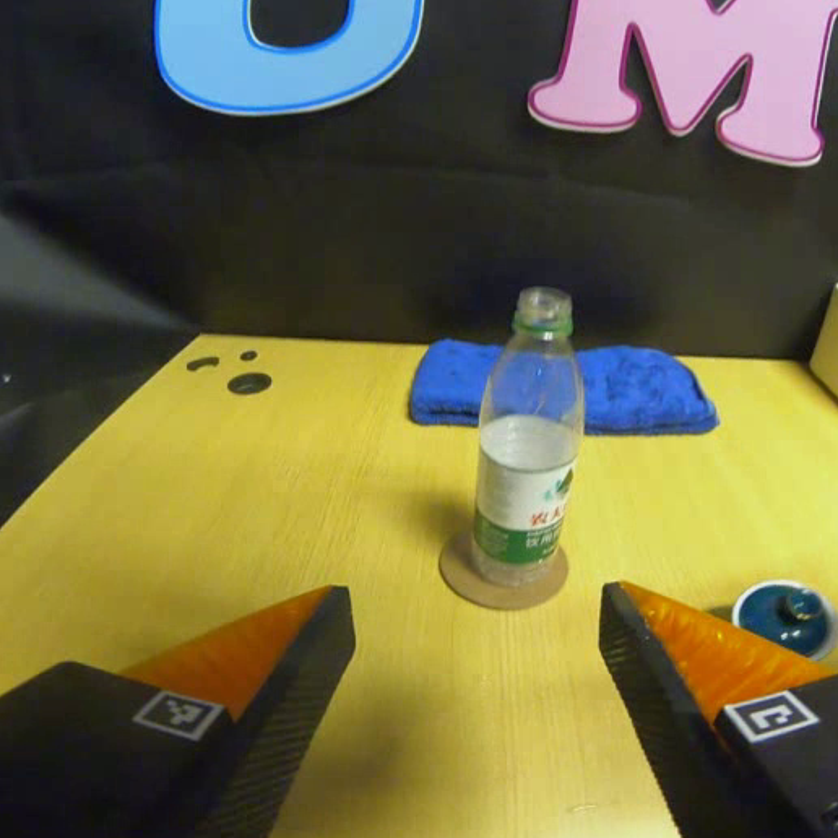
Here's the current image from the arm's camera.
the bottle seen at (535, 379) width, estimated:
5.5 cm
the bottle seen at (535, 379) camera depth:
26.5 cm
